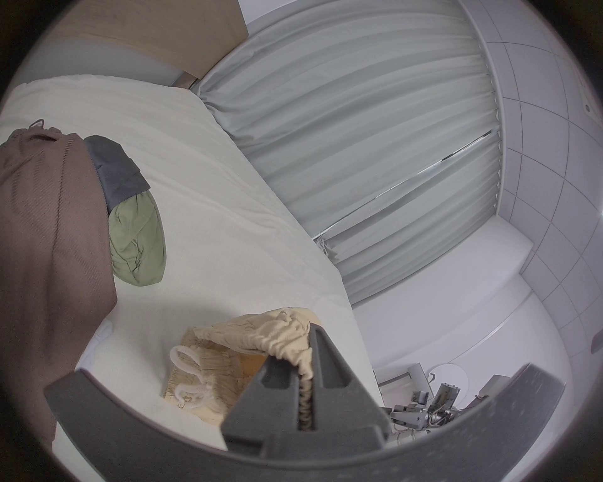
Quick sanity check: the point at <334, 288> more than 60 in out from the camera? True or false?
False.
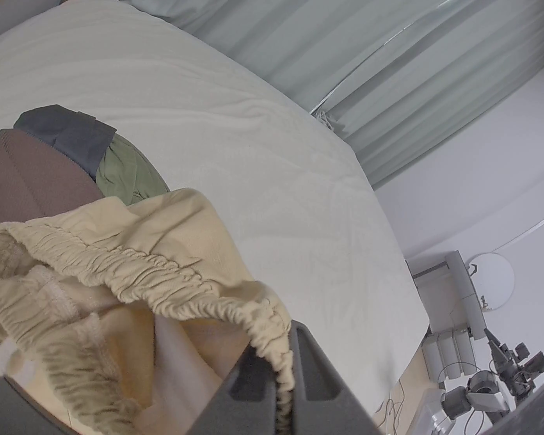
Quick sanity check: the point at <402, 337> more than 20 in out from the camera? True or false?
True.
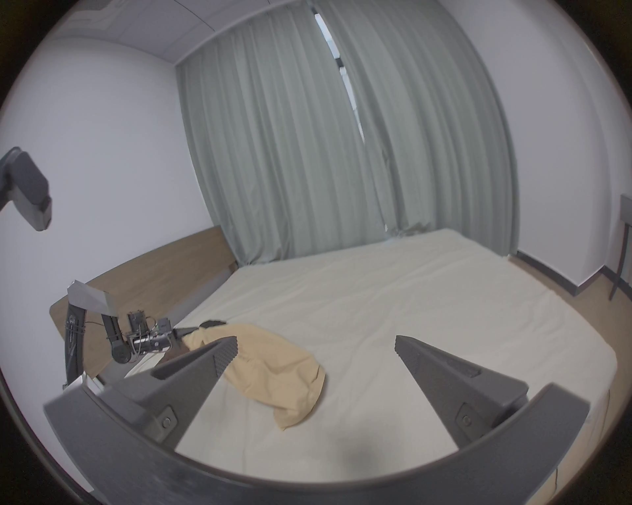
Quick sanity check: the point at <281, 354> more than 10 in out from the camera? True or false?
True.
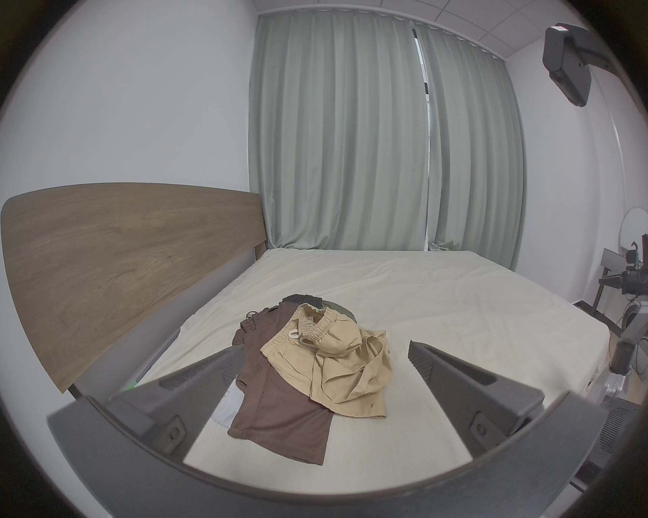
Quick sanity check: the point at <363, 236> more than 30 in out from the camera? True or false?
True.
